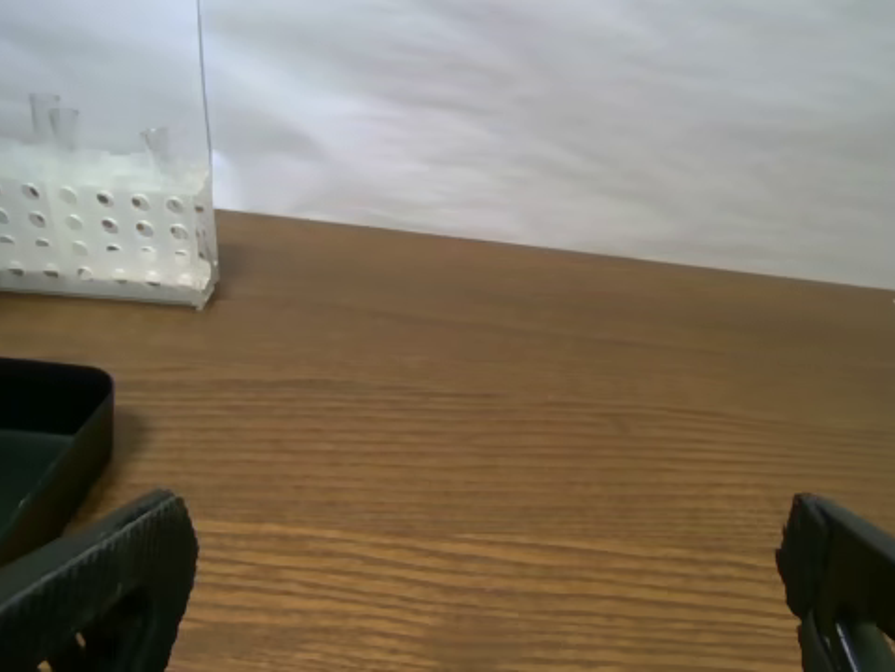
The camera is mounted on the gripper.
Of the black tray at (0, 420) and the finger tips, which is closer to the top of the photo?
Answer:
The black tray at (0, 420) is nearer the top of the photo than the finger tips.
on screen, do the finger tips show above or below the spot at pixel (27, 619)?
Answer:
In the camera image, the finger tips are above the spot at pixel (27, 619).
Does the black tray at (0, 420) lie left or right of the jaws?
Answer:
From what I can see, left.
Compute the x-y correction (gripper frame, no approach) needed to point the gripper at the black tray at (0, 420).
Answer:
You'd move 26.1 cm to the left and 11.6 cm down.
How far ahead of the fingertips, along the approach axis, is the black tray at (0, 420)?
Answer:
18.5 cm more.
